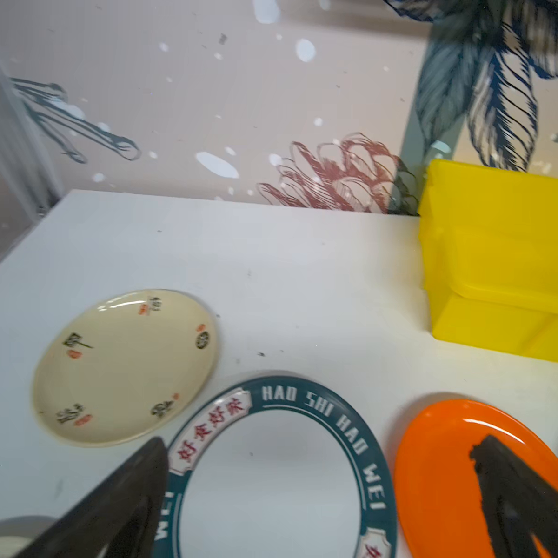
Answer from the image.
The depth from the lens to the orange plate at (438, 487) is 25.6 cm.
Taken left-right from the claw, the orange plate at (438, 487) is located 9.7 cm right.
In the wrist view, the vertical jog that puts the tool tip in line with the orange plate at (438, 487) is 17.4 cm down.
